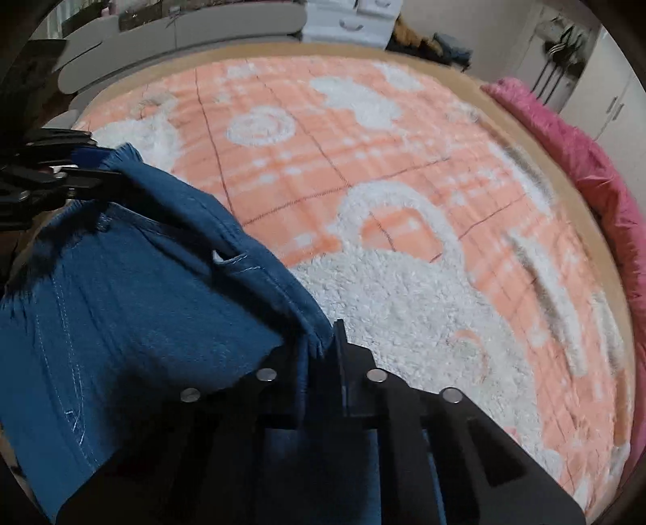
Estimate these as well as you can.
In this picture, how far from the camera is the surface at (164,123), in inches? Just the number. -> 7.5
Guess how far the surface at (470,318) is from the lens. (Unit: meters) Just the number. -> 0.143
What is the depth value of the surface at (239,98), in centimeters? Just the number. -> 22.0
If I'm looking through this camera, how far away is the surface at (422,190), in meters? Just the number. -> 0.189
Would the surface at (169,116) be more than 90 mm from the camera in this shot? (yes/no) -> yes
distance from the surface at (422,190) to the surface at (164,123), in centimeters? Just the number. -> 26.4
